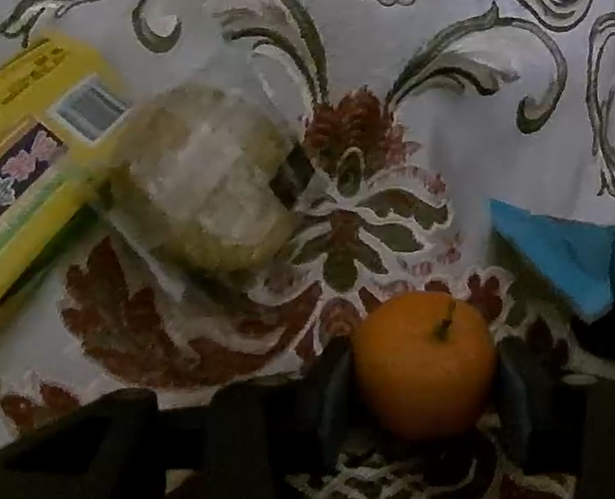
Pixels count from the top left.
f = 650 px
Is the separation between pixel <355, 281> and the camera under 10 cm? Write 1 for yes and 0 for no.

0

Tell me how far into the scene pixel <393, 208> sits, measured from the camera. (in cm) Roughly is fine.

20 cm.

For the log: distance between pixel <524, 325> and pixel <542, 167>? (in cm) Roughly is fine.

7 cm.

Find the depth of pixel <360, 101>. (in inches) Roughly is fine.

8 in.

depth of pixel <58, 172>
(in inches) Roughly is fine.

6 in.

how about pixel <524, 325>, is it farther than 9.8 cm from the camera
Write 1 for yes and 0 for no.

1

